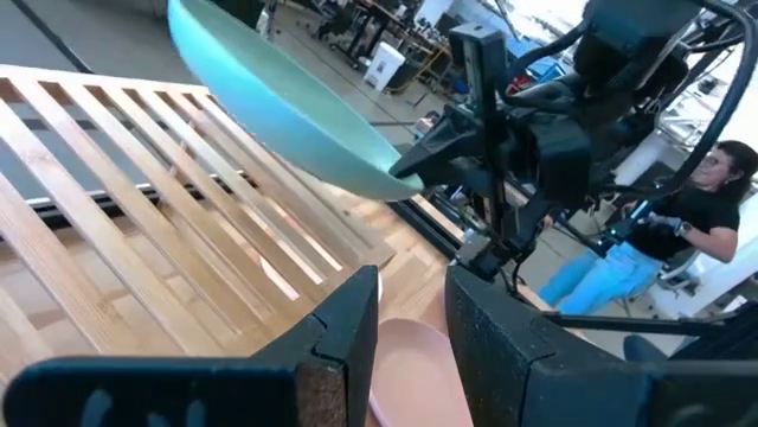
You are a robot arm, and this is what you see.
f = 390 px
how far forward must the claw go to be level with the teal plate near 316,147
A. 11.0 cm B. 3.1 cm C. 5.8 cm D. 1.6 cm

A

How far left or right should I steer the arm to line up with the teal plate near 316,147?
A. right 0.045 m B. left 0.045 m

B

